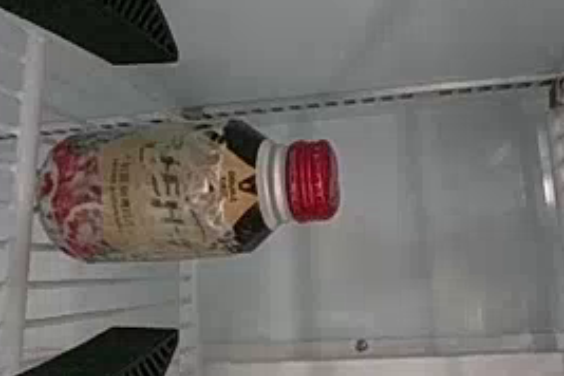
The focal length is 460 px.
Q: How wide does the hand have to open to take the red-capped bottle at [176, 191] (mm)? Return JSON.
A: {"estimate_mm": 58}
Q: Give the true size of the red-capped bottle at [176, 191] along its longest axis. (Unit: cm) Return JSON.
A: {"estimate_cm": 13}
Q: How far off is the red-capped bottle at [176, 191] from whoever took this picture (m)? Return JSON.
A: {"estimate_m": 0.19}
